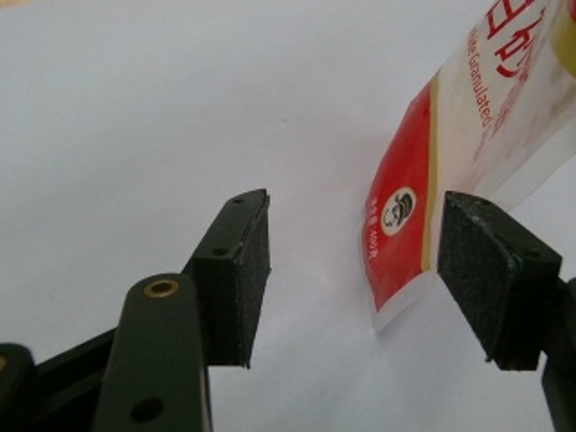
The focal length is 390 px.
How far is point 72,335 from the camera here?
0.533ft

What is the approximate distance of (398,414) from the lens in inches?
6.27

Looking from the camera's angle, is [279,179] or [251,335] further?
[279,179]

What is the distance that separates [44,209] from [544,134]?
20.0 cm

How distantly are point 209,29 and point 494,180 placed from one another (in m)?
0.237

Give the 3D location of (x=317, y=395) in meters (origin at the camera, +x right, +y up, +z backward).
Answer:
(0.012, -0.074, -0.159)

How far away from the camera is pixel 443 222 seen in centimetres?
10.1

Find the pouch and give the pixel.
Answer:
(440,170)

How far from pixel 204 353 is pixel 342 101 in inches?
8.46

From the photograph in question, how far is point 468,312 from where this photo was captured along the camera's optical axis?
86 mm

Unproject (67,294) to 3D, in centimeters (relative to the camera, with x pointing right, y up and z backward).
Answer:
(-9.2, -3.3, -17.0)

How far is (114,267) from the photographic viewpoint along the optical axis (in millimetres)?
178

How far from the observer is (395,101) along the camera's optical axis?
10.13 inches

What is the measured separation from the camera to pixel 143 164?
20.7 cm

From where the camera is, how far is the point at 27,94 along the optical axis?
220 mm

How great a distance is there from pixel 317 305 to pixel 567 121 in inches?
5.05

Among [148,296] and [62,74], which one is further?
[62,74]

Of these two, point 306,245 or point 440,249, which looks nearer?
point 440,249
